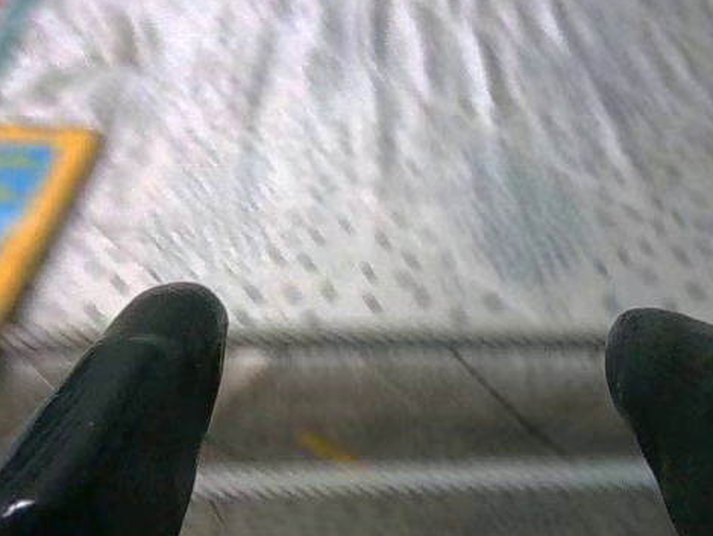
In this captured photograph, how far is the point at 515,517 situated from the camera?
0.311 metres

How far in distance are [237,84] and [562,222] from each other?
205mm

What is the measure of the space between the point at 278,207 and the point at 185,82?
0.406 feet

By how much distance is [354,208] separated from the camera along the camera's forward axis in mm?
302

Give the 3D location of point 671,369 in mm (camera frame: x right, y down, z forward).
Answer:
(43, 14, 82)

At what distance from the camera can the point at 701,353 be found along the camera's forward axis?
0.251ft

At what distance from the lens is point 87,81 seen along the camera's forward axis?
377 mm

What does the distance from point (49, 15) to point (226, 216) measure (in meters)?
0.240

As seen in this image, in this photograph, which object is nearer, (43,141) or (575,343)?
(575,343)

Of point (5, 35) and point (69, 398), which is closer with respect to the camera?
point (69, 398)

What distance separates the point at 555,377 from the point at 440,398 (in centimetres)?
4.9

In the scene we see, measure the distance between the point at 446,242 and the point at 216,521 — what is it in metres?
0.179

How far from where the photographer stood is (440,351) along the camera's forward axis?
25.4cm

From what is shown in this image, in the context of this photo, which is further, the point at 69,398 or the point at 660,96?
the point at 660,96

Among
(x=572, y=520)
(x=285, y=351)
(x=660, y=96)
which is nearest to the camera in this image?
(x=285, y=351)

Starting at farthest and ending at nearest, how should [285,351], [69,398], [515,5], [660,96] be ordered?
[515,5]
[660,96]
[285,351]
[69,398]

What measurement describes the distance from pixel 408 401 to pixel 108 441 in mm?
205

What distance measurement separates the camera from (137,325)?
0.267 feet

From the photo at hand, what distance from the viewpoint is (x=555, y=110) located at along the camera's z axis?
35.6 cm

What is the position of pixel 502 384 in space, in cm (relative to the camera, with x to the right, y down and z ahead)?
(6.1, 4.9, 25.5)

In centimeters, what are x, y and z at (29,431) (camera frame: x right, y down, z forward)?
(-3.3, 1.7, 6.3)

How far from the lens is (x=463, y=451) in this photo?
26.8 centimetres

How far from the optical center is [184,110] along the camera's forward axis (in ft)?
1.169
